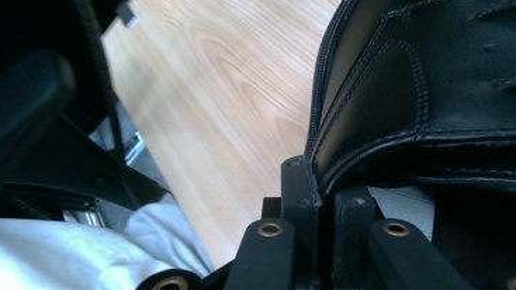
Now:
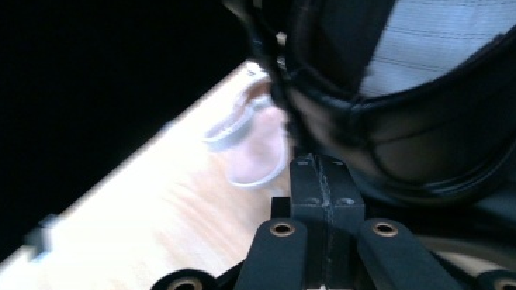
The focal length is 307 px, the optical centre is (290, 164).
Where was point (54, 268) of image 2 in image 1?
[144, 26]
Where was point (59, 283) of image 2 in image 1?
[152, 34]
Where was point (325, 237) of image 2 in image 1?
on the gripper
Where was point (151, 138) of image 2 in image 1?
out of view
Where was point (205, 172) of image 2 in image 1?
out of view
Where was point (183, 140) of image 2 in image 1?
out of view
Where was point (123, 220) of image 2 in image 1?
out of view
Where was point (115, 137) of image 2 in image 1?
out of view
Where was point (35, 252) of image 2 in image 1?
[125, 20]
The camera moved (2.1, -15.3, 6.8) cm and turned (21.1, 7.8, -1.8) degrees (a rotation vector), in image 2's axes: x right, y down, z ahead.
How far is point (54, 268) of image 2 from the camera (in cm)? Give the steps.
Same point in image 1: (144, 26)
Lens distortion: small
Corrected for the turn = (144, 26) rotated by (-21.1, -7.8, 1.8) degrees = (108, 137)
Disparity in y = 137 - 268 = -131 px
Pixels from centre = 137 - 164 = -27 px
Depth = (focal length * move down - pixels from centre * move ahead) / disparity = (307 * (-15.3) - (-27) * 6.8) / (-131) = (-4697.1 - (-183.6)) / (-131) = -4513.5 / (-131) = 34.5 cm
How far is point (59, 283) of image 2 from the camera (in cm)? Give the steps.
Same point in image 1: (152, 34)
Lens distortion: small
Corrected for the turn = (152, 34) rotated by (-21.1, -7.8, 1.8) degrees = (115, 145)
Disparity in y = 145 - 283 = -138 px
Pixels from centre = 145 - 164 = -19 px
Depth = (focal length * move down - pixels from centre * move ahead) / disparity = (307 * (-15.3) - (-19) * 6.8) / (-138) = (-4697.1 - (-129.2)) / (-138) = -4567.9 / (-138) = 33.1 cm
